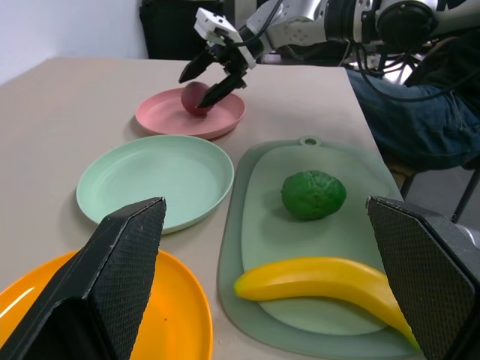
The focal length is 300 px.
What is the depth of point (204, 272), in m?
0.283
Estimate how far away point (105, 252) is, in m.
0.064
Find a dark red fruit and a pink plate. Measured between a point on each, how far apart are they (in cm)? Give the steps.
Dark red fruit: at (196, 98), depth ≈ 49.7 cm
Pink plate: at (158, 117), depth ≈ 52.4 cm
Offset in the image plane ≈ 7.7 cm
Depth offset = 52.4 − 49.7 = 2.7 cm
Total distance = √(offset in the image plane² + depth offset²) = √(7.7² + 2.7²) = 8.2 cm
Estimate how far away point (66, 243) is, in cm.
31.0
